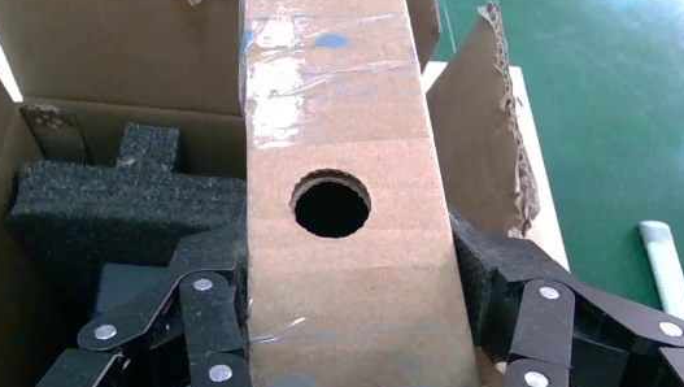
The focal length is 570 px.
Depth estimate for point (221, 156), please. [cm] Number only.

46.4

Depth estimate for point (168, 187), please. [cm] Number only.

39.8

Depth estimate for point (647, 90), please. [cm] Number only.

164.6

Depth estimate for point (573, 118), please. [cm] Number only.

155.0

Depth estimate for point (146, 213), please. [cm] Number only.

38.5

Depth estimate for point (199, 75), please. [cm] Number only.

39.3

